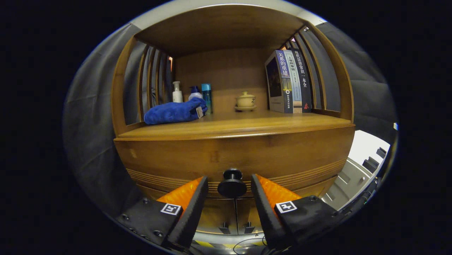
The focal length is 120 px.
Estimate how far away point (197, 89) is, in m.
0.56
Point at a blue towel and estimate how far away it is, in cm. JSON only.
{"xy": [171, 112], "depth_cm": 29.8}
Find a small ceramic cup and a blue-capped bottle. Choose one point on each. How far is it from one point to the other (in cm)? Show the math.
Small ceramic cup: at (245, 100), depth ≈ 50.3 cm
Blue-capped bottle: at (204, 85), depth ≈ 53.8 cm
Gap in the image plane ≈ 22.5 cm
Depth gap = 53.8 − 50.3 = 3.5 cm
Total distance = √(gap in the image plane² + depth gap²) = √(22.5² + 3.5²) = 22.8 cm
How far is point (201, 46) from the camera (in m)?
0.46
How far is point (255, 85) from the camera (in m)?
0.56
